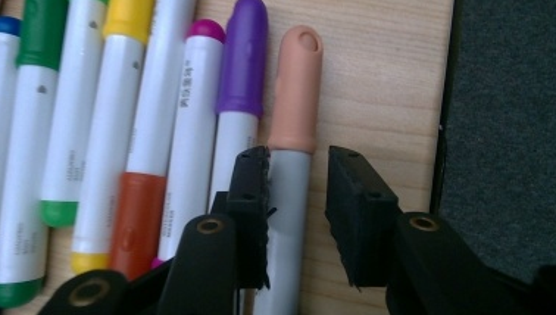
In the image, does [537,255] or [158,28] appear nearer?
[158,28]

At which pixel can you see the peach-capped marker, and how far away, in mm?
[294,77], 109 mm

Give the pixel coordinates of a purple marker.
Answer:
[243, 55]

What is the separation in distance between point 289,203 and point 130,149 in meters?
0.064

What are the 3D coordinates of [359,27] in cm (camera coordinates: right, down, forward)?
(3.3, -5.3, 12.9)

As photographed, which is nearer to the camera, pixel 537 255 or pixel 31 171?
pixel 31 171

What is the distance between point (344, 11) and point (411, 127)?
55 millimetres

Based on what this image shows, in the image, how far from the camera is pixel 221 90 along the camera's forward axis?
11.6cm

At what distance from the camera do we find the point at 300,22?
13.1cm

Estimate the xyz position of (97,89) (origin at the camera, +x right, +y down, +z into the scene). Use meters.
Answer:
(-0.069, -0.026, 0.120)

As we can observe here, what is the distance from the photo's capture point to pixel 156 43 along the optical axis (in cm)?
12.0

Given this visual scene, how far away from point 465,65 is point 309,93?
82.4cm

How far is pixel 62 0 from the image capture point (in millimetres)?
126

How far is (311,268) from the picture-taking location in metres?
0.118

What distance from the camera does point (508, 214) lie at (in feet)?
2.389

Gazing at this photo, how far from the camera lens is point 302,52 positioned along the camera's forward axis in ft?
0.361

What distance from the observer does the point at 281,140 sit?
3.93 inches

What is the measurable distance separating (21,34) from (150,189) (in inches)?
3.28

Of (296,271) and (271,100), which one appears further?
(271,100)
